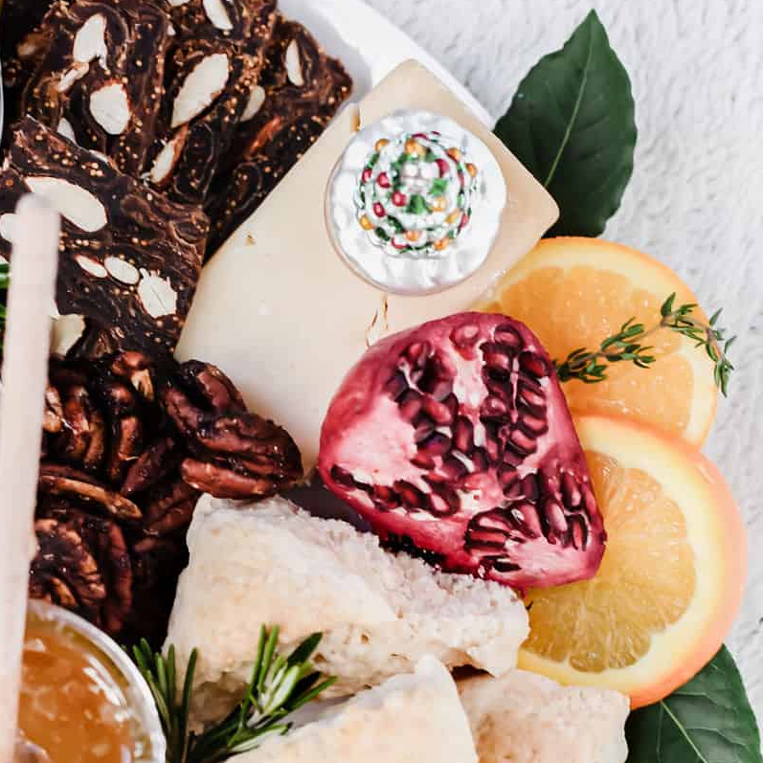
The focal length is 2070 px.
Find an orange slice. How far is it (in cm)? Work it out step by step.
Location: (646, 569)
Opposite edges: (614, 688), (678, 440)
Size in pixels = sqrt((678 - 614)^2 + (688 - 440)^2) = 256 px
True size: about 6.9 cm
Depth = focal length * true size / size in pixels = 2070 * 6.9 / 256 = 55.8 cm
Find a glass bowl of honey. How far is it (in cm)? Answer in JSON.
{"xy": [51, 717], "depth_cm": 51.2}
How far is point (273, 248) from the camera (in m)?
0.569
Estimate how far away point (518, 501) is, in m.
0.536
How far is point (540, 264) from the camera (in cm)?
57.2
